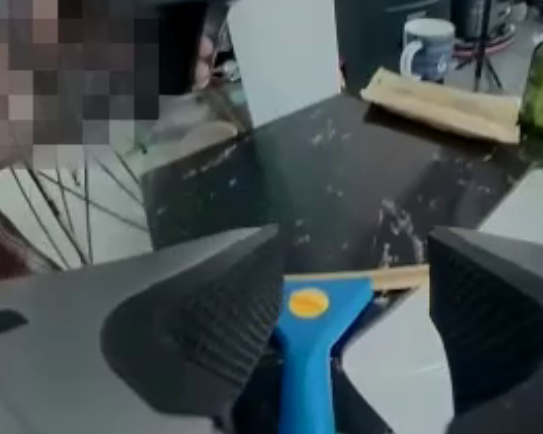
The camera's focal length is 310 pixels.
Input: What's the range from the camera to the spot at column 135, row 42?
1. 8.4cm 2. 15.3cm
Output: 2. 15.3cm
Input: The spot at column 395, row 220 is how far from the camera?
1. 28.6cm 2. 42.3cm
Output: 1. 28.6cm
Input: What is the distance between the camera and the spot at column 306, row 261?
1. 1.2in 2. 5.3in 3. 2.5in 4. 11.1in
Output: 4. 11.1in
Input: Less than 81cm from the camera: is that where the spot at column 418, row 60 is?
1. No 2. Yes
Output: 2. Yes
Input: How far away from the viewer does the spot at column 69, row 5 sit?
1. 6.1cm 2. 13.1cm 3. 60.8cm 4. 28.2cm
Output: 2. 13.1cm
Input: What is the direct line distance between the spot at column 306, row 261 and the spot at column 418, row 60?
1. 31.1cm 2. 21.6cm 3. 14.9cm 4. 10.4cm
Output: 1. 31.1cm
